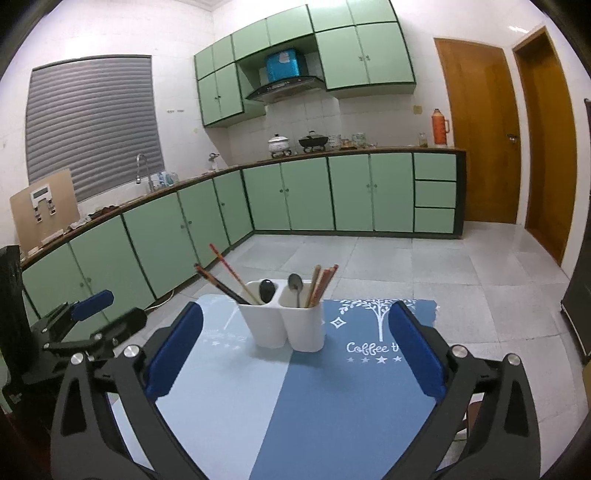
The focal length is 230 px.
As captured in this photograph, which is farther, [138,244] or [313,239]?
[313,239]

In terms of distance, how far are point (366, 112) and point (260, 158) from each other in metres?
1.406

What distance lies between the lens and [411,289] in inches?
48.59

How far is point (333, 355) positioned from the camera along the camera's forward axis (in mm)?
378

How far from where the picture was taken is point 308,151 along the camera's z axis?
2.163m

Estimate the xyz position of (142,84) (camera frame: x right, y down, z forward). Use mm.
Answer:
(-1557, -1589, 1462)

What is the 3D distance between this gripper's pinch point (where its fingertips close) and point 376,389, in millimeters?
288

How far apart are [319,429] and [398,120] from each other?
2.416 m

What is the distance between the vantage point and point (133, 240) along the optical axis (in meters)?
1.250

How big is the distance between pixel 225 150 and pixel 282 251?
1.687 m

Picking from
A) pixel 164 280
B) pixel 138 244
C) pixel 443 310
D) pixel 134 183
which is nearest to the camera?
pixel 443 310

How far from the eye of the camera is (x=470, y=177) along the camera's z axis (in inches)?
69.50

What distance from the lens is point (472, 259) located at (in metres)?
1.331

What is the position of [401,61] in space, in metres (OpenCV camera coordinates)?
(0.859, -1.478, 1.259)

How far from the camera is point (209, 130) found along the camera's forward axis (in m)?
2.438

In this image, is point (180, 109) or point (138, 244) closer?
point (138, 244)

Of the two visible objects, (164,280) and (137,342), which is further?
(164,280)

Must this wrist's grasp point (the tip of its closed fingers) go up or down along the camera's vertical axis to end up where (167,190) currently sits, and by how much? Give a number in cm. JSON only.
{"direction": "up", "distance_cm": 42.0}

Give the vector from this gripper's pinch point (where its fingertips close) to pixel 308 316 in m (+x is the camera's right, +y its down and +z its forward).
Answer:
(0.018, 0.082, 0.218)

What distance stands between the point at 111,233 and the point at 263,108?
2.102m

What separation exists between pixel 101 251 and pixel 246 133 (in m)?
2.228

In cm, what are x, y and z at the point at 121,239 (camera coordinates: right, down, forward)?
(-115.0, -1.4, 116.7)

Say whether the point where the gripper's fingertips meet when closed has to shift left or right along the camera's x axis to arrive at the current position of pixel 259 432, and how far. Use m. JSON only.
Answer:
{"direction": "left", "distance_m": 0.056}

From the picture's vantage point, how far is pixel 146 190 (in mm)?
1776

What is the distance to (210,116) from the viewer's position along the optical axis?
222.2 centimetres

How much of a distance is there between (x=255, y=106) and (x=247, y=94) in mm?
187

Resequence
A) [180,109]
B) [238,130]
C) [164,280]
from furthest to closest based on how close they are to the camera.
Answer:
[238,130] → [180,109] → [164,280]
